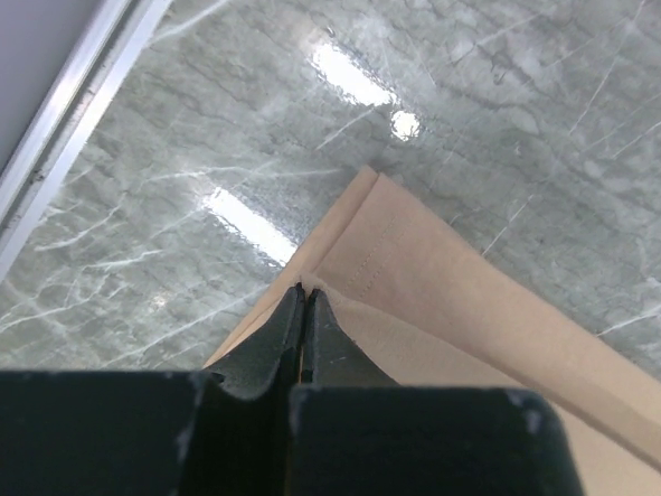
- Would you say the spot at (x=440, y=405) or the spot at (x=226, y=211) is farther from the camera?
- The spot at (x=226, y=211).
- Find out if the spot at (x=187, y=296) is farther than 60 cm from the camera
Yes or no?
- No.
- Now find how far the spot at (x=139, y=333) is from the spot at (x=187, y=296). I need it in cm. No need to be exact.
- About 4 cm.
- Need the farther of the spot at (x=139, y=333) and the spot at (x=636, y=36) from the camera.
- The spot at (x=139, y=333).
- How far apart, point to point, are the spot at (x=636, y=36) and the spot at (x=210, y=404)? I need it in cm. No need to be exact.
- About 23 cm.
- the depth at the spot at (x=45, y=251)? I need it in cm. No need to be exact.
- About 23 cm.
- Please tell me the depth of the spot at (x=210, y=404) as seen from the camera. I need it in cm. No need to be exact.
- About 4 cm.
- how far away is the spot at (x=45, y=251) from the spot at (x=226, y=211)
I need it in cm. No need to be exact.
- About 10 cm.
